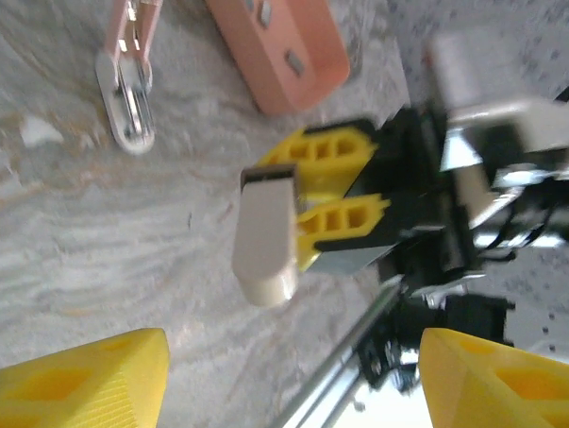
1. How far is the point at <350, 351> to the point at <311, 331>? Answer in cm.
8.2 cm or so.
2. what depth is the point at <272, 35> at
Answer in cm.
Close to 38.6 cm.
3. Tell me which of the point at <445, 272> and the point at <350, 351> sits nearer to the lens.
That's the point at <445, 272>.
4. Which one's nearer, the point at <311, 331> or the point at <448, 283>?
That would be the point at <448, 283>.
5. Estimate the distance from the camera to the point at <439, 178>. Answer in cm.
The point at <439, 178> sits about 17.6 cm away.
6. Range to the point at <42, 82>? Answer in cm.
Approximately 22.7 cm.
